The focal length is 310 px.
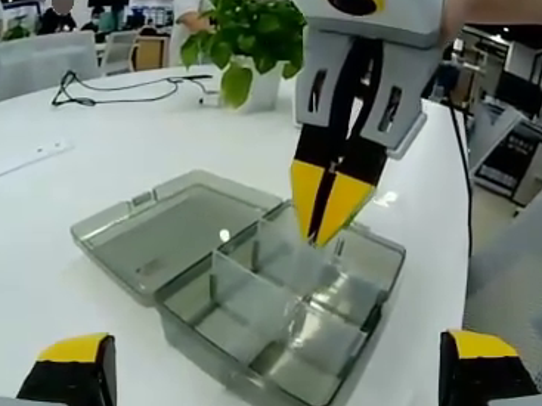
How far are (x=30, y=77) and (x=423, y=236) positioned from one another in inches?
47.65

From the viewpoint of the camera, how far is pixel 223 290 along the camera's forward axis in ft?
0.71

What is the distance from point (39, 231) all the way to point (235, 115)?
1.604ft

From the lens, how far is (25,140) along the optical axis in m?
0.44

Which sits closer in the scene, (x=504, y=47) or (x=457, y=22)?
(x=457, y=22)

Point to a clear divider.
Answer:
[290,254]

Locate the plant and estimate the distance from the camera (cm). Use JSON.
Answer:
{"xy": [245, 33], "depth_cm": 59.4}

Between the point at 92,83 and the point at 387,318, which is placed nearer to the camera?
the point at 387,318

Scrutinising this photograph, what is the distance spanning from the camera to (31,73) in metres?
0.78

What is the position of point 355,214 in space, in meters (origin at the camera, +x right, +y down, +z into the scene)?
(0.048, 0.007, 0.172)

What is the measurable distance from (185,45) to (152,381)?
2.111 ft

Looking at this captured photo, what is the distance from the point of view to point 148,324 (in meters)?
0.20

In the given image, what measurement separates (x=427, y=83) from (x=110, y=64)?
3.07m

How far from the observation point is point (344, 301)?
244 mm

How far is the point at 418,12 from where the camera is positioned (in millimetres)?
109

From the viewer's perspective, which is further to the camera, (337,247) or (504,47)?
(504,47)

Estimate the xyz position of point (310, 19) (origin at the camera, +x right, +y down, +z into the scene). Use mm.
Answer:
(22, -104, 154)

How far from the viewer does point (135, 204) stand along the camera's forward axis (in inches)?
10.85

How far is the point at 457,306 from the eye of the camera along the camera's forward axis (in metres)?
0.25
